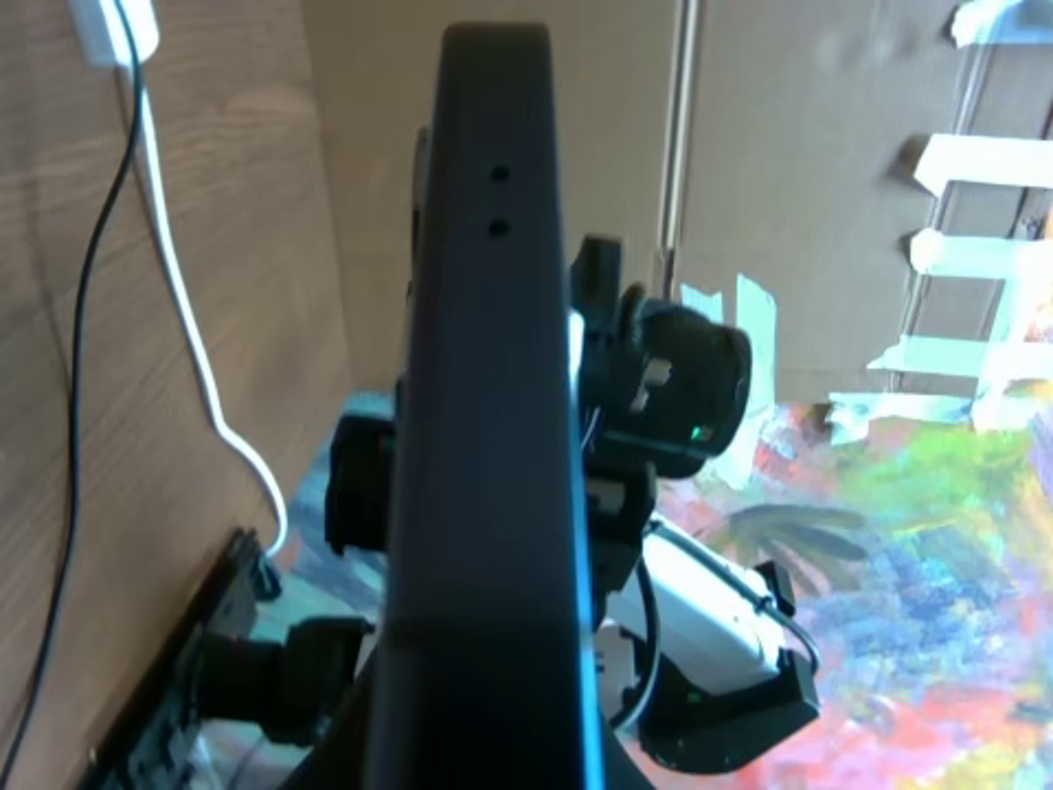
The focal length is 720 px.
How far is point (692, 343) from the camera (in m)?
0.28
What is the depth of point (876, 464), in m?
1.02
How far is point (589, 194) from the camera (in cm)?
88.4
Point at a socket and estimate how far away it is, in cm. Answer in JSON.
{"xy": [104, 53], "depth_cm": 45.3}
